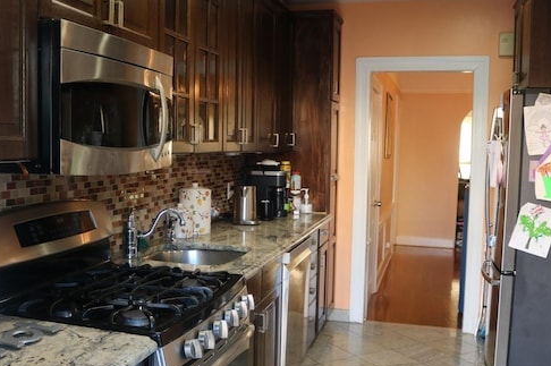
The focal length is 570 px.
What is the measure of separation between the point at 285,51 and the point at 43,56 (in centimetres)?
288

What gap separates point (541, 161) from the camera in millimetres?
3245

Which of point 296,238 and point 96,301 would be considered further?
point 296,238

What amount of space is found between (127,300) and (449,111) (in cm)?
749

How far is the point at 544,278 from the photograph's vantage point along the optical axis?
3.27m

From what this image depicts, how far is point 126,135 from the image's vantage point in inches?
74.8

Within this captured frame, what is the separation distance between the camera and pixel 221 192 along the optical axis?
3.88 meters

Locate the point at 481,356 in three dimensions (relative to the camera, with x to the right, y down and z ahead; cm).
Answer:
(140, 118, 393)

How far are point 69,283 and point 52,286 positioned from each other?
0.06 meters

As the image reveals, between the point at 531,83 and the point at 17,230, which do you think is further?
the point at 531,83

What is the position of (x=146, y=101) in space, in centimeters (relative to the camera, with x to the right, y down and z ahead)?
(-46, -29, 200)

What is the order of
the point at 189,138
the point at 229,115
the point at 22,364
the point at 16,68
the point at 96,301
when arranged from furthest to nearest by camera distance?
the point at 229,115, the point at 189,138, the point at 96,301, the point at 16,68, the point at 22,364

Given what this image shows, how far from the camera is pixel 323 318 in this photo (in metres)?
4.32

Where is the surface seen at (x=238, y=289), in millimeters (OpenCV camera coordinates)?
(-137, 396, 2100)

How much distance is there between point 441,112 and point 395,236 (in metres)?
1.93

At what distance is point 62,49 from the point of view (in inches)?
60.5

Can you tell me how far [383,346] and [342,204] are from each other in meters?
1.17

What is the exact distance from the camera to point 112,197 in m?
2.48

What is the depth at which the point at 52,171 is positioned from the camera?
61.1 inches

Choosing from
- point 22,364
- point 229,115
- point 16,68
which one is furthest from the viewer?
point 229,115

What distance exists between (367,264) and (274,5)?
227 centimetres

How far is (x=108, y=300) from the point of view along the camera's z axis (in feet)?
5.65

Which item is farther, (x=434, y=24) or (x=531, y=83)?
(x=434, y=24)
